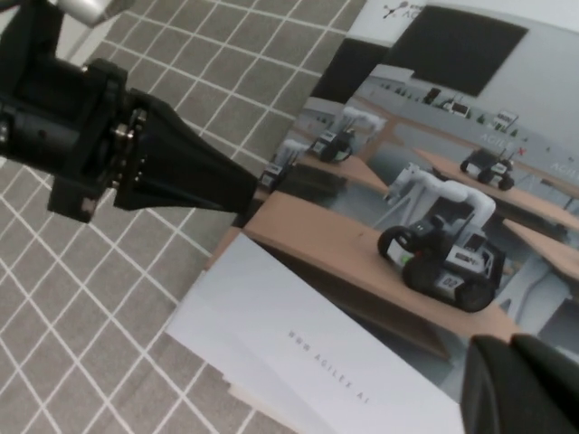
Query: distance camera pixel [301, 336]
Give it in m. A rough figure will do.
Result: Roughly 0.29 m
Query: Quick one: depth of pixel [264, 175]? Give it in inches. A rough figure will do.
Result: Roughly 14 in
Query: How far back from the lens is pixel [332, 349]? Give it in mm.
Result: Roughly 281 mm
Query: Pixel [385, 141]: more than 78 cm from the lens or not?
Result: No
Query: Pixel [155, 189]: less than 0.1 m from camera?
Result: No
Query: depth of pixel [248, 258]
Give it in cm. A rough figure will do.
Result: Roughly 33 cm
